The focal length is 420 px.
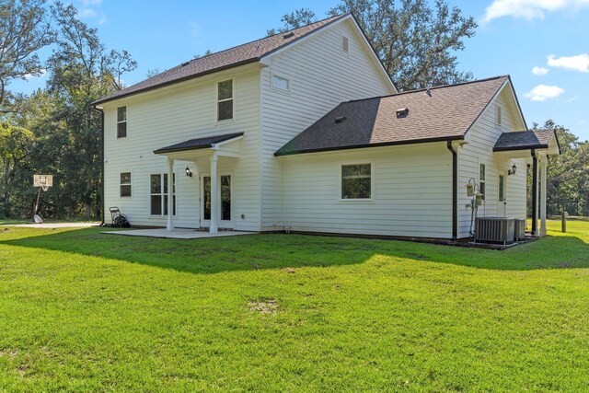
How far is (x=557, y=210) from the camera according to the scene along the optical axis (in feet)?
152

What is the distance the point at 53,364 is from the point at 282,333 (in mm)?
1822

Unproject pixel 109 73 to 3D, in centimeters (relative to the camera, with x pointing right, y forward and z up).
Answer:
(-1240, 2839, 829)

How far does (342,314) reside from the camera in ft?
14.3

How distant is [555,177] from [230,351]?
45299mm

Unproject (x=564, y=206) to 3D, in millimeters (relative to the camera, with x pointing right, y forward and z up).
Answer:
(28644, 44812, -1074)

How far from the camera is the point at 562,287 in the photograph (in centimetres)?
552

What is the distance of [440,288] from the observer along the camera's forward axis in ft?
17.9

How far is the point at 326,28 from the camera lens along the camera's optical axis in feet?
47.1

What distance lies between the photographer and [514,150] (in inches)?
468

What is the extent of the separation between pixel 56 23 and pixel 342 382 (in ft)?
101

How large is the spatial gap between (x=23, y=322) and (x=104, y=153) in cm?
1463

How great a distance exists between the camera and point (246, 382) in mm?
2930

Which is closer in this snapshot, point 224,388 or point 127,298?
point 224,388

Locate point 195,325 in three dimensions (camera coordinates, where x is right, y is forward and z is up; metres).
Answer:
(-0.94, 4.00, -1.22)

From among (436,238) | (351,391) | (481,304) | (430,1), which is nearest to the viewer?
(351,391)

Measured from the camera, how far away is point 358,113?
13.6m

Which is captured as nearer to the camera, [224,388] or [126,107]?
[224,388]

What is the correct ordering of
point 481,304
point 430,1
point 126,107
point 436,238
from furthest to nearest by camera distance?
point 430,1 > point 126,107 > point 436,238 > point 481,304

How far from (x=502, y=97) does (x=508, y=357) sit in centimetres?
1181

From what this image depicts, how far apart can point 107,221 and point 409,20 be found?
20184 millimetres

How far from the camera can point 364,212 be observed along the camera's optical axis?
11617mm

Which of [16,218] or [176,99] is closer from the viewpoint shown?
[176,99]
